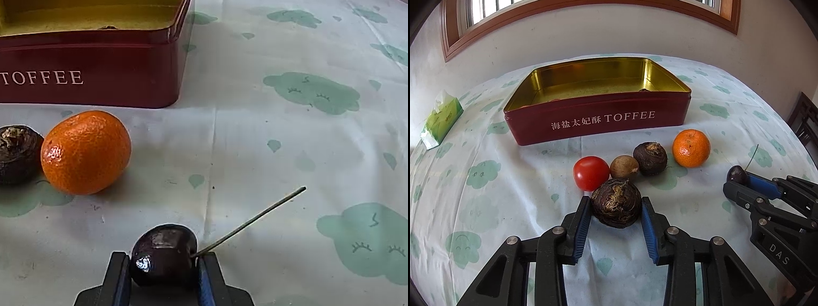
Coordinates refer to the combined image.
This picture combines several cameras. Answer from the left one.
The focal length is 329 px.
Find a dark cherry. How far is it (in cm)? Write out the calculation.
Pixel: (163, 255)
Edges: (131, 253), (196, 257)
Span in pixels = √((196 - 131)² + (257 - 253)²) = 65 px
True span ≈ 2.3 cm
Depth = focal length × true span / span in pixels = 329 × 2.3 / 65 = 11.6 cm
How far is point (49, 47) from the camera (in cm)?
17.2
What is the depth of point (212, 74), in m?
0.222
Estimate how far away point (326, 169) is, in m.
0.164
